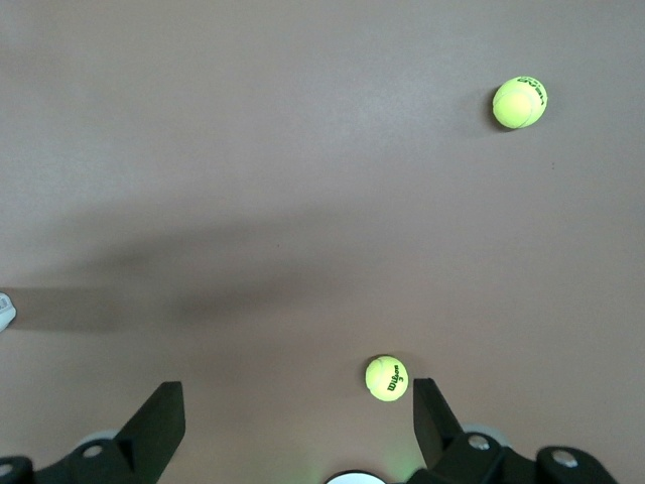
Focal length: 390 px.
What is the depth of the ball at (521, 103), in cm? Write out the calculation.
Actual size: about 6.6 cm
Endpoints: (502, 84), (537, 119)
Size in pixels = sqrt((537 - 502)^2 + (119 - 84)^2) = 49 px
Depth = focal length * actual size / size in pixels = 390 * 6.6 / 49 = 52.5 cm
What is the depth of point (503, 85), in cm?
52.9
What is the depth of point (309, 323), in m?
0.647
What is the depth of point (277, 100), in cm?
57.1
